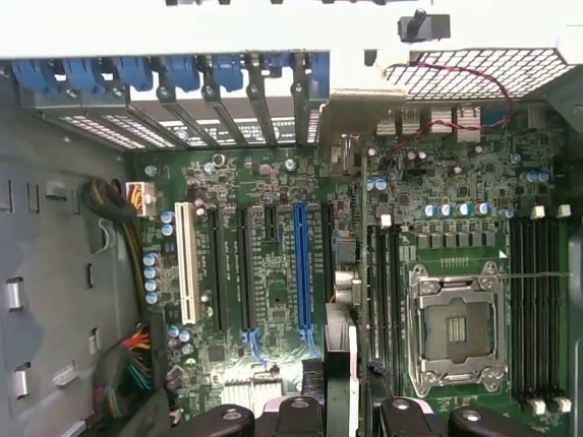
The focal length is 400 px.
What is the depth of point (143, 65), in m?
0.167
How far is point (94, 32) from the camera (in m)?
0.138
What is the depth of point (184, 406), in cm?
29.6
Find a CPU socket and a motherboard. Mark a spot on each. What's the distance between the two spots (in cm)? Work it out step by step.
CPU socket: pixel (455, 312), depth: about 30.4 cm
Motherboard: pixel (258, 238), depth: about 29.4 cm
Offset across the image: about 15.8 cm
Depth offset = 30.4 - 29.4 = 1.0 cm
Straight-line distance = sqrt(offset across the image^2 + depth offset^2) = sqrt(15.8^2 + 1.0^2) = 15.8 cm
